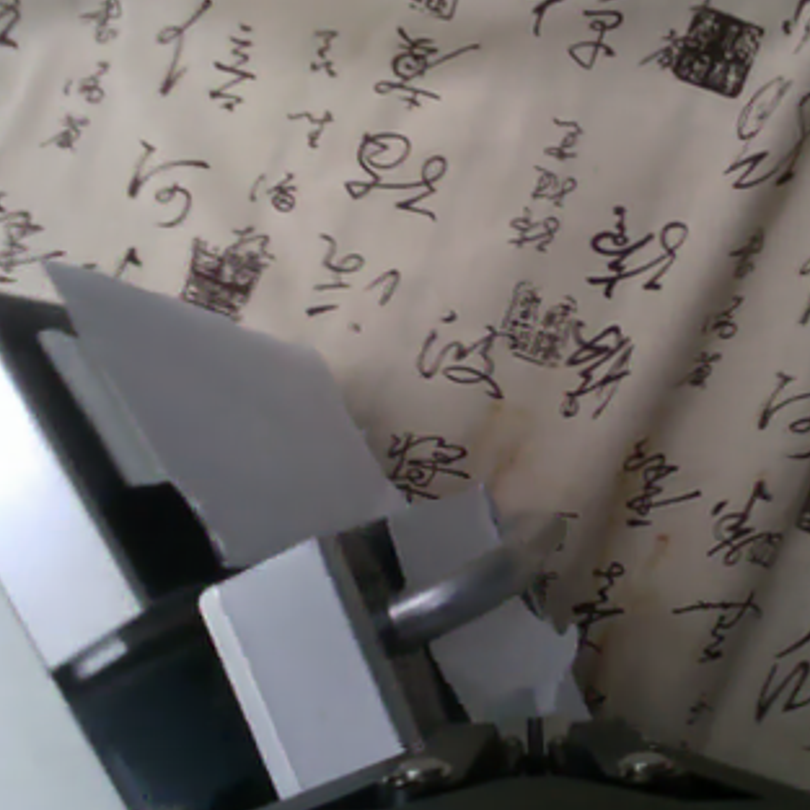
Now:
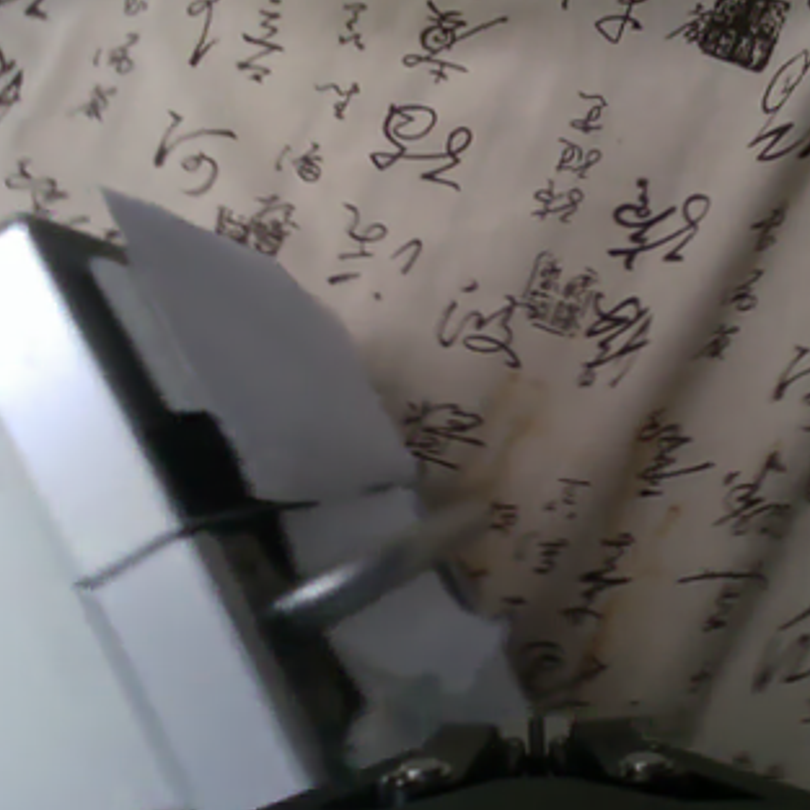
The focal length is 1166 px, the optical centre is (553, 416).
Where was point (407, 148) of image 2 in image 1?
[382, 177]
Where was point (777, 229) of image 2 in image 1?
[756, 256]
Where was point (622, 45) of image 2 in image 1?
[595, 71]
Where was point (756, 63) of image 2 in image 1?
[731, 88]
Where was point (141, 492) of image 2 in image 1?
[101, 572]
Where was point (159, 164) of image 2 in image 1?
[132, 195]
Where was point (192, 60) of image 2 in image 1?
[163, 89]
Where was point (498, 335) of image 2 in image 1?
[478, 365]
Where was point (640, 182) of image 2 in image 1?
[617, 210]
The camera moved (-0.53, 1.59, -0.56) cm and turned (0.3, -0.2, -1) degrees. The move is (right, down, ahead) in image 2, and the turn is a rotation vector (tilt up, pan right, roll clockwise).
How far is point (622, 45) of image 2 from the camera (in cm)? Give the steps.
Match in image 1: (595, 71)
Lens distortion: small
With the camera's turn undone = (595, 71) rotated by (-0.3, 0.2, 1) degrees = (605, 78)
Disparity in y = 78 - 45 = 33 px
Pixels from centre = 78 - 416 = -338 px
Depth = (focal length * move down - pixels from centre * move ahead) / disparity = (1166 * 1.59 - (-338) * (-0.56)) / 33 = (1853.94 - 189.28) / 33 = 1664.66 / 33 = 50.4 cm
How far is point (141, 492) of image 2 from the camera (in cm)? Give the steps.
Match in image 1: (101, 572)
Lens distortion: small
With the camera's turn undone = (101, 572) rotated by (-0.3, 0.2, 1) degrees = (103, 570)
Disparity in y = 570 - 492 = 78 px
Pixels from centre = 570 - 416 = 154 px
Depth = (focal length * move down - pixels from centre * move ahead) / disparity = (1166 * 1.59 - 154 * (-0.56)) / 78 = (1853.94 - (-86.24)) / 78 = 1940.18 / 78 = 24.9 cm
